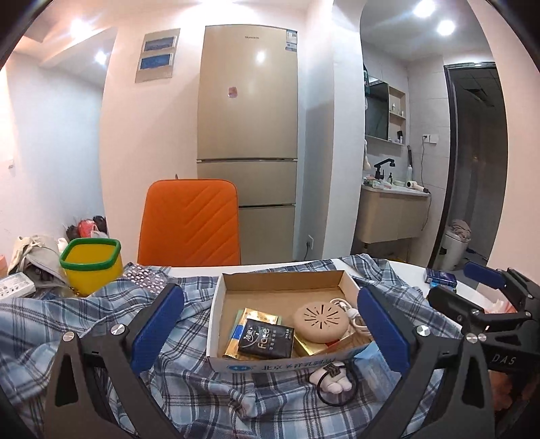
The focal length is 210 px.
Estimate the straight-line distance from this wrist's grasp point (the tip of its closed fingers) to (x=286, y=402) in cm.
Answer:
15.7

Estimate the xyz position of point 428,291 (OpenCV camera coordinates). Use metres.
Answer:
(0.371, 0.154, 0.360)

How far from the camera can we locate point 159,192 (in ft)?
2.054

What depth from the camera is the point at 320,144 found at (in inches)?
50.58

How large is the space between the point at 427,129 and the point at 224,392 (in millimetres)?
2330

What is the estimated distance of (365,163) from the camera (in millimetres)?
1231

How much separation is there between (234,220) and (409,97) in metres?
2.305

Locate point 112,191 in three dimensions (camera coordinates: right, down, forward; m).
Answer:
(-1.251, -0.268, 1.302)

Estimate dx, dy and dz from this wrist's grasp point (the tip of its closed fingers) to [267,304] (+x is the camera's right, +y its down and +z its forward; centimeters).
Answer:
(-0.3, 10.3, 21.2)

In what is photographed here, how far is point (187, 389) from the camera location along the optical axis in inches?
6.82

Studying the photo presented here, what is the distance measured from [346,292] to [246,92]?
975 millimetres

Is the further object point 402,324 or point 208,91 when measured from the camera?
point 208,91

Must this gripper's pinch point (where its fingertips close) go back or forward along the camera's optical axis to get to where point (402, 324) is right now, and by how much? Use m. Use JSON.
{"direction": "back", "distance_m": 0.065}

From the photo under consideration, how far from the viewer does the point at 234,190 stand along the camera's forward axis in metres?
0.619

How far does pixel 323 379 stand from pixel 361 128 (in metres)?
1.345

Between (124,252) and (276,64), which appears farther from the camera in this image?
(124,252)

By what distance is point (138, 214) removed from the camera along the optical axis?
1.416 meters

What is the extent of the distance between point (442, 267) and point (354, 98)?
194.0 centimetres

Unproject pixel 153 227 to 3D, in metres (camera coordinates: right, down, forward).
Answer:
(-0.395, 0.006, 0.632)

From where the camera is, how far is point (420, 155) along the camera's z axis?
1590mm

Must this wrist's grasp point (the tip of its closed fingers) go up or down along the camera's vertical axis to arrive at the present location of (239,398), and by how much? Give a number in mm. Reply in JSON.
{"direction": "down", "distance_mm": 139}

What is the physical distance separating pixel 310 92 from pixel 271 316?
1.576 metres

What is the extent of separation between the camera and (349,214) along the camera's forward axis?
1.303 metres

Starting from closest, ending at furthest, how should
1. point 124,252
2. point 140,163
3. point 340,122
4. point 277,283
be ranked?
point 277,283
point 340,122
point 140,163
point 124,252

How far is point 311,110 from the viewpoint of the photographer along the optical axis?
1.359 m

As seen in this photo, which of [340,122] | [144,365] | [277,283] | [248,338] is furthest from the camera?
[340,122]

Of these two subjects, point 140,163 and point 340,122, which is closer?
point 340,122
